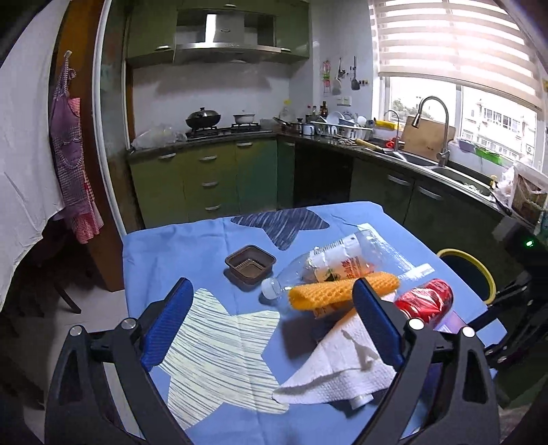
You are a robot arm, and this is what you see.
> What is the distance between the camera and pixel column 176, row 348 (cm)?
Roughly 22.1cm.
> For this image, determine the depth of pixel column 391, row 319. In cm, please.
About 7.1cm from the camera.
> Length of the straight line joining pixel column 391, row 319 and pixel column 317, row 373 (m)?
roughly 0.161m
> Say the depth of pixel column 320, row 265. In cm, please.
25.4cm, roughly.
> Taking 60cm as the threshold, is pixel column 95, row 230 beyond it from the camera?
Yes.
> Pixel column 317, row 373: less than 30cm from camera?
Yes.
